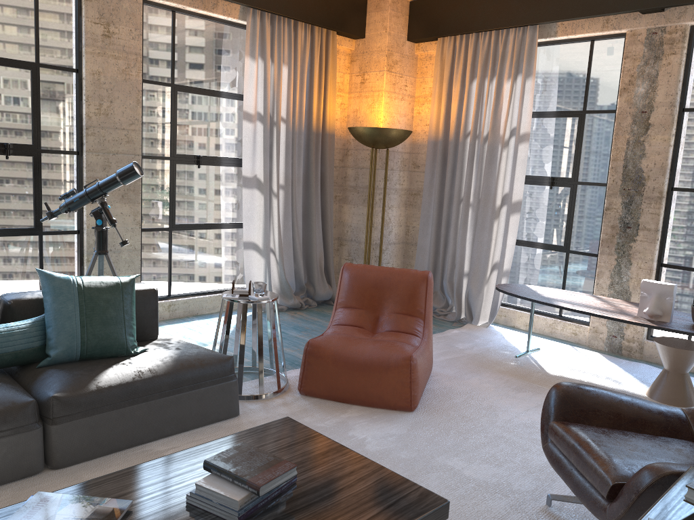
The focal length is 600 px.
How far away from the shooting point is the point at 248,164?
5.63 meters

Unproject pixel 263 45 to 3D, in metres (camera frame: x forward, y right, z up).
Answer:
(5.55, -0.77, 1.98)

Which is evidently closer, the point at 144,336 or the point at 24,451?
the point at 24,451

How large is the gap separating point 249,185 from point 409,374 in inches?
111

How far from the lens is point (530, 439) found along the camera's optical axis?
337cm

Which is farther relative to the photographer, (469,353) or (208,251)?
(208,251)

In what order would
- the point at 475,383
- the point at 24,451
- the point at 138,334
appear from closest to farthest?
the point at 24,451
the point at 138,334
the point at 475,383

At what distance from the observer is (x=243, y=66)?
18.6 ft

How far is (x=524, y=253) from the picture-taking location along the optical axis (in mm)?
5833

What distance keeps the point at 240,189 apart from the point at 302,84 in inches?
47.3

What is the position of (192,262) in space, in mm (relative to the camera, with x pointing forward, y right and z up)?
(5590, -1440, -22)

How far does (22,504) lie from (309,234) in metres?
4.37

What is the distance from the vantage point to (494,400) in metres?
3.91

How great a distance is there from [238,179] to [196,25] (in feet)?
4.64

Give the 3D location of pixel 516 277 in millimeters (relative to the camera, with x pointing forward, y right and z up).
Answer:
(5907, 1669, -177)

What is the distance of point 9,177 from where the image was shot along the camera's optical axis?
441 cm

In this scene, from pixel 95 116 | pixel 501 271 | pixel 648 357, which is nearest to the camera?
pixel 95 116

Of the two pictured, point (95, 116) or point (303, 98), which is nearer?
point (95, 116)

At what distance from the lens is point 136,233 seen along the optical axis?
5.09 metres

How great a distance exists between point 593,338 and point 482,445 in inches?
99.7

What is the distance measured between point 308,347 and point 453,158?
9.96 ft

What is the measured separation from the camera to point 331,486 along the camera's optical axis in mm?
2156

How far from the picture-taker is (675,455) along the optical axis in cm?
234
